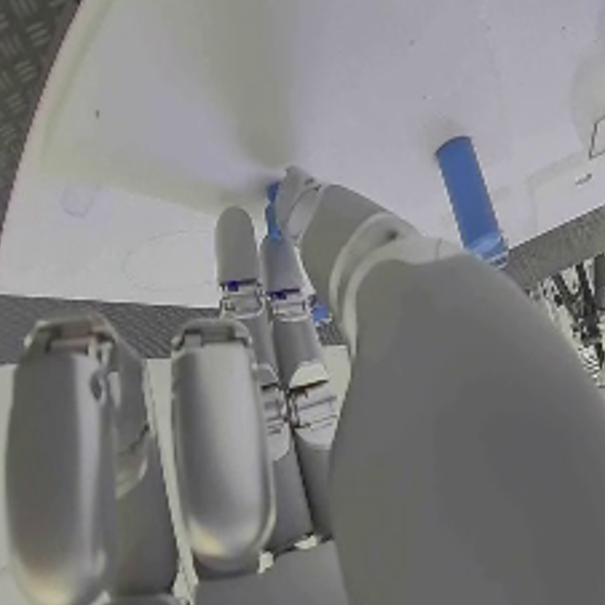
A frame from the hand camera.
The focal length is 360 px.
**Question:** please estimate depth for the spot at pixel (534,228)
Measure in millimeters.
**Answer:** 288 millimeters.

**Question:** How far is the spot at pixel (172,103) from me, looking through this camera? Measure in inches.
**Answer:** 4.0 inches.

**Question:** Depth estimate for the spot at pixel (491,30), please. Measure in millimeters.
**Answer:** 97 millimeters.

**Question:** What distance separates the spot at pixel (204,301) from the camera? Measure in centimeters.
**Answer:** 25.9 centimeters.

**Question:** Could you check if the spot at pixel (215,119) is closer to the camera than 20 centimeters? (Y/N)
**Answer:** Y.

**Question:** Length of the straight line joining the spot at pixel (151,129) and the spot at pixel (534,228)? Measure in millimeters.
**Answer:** 318 millimeters.

